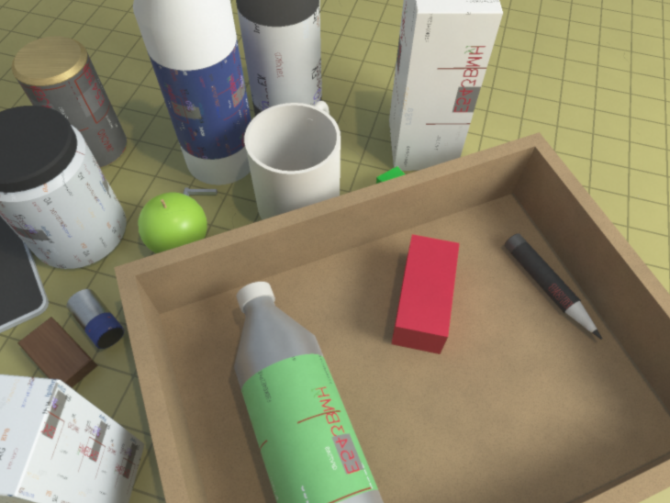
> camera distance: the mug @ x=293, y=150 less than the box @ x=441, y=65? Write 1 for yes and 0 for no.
0
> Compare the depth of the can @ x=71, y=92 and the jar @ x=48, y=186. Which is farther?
The can.
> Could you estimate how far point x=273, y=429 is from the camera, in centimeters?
~38.1 cm.
